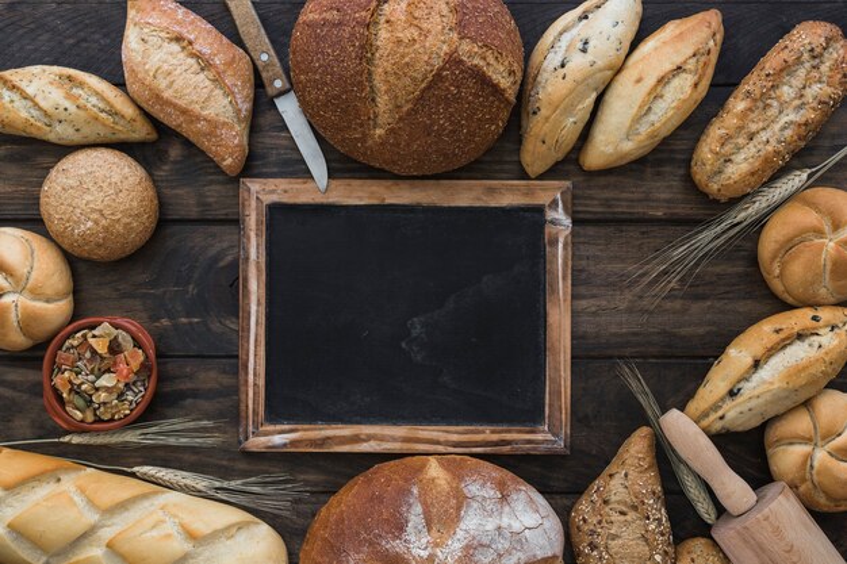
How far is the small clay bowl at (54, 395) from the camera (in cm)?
95.5
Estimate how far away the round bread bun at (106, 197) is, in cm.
94.9
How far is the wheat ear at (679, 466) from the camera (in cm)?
98.1
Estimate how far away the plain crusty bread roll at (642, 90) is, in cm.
94.2
